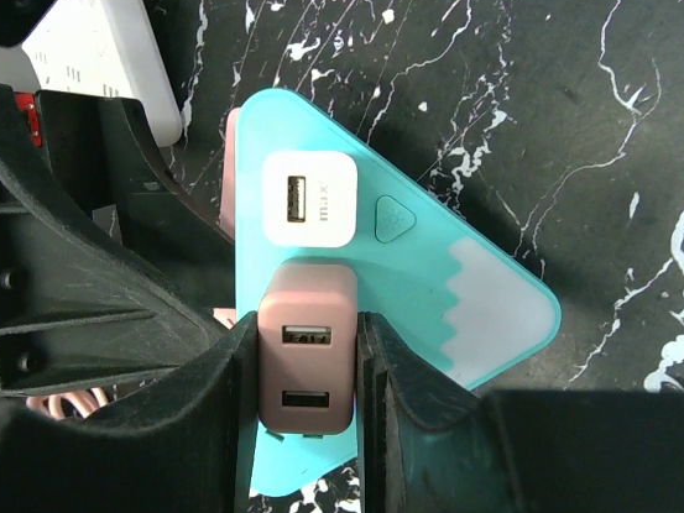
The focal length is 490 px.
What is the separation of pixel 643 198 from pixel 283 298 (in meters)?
0.156

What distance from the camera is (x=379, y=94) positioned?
248 mm

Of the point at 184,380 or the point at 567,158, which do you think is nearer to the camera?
the point at 184,380

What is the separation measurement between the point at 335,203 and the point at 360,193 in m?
0.034

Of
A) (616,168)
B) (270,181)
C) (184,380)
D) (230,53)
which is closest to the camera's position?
(184,380)

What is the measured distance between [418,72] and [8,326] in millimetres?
200

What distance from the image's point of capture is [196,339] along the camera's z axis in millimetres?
165

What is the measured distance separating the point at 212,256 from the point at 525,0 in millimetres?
178

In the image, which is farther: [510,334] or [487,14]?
[487,14]

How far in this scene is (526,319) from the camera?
0.557ft

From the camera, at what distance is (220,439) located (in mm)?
92

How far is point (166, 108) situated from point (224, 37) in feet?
0.188

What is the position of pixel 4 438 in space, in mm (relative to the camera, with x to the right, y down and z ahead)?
(-25, 14, 36)

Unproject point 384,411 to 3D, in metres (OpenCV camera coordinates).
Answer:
(0.008, 0.029, 0.092)

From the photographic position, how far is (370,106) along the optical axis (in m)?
0.251

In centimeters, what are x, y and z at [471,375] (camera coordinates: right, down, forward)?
(4.7, 4.3, 17.5)

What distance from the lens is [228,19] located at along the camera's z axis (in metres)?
0.292

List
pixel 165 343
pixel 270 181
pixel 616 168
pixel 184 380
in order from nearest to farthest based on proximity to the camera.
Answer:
pixel 184 380 < pixel 270 181 < pixel 165 343 < pixel 616 168

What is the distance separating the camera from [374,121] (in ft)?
0.824

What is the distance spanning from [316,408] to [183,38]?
0.275m

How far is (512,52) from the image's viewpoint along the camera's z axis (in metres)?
0.213

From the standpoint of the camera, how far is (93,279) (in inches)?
6.33

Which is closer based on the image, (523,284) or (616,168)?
(523,284)
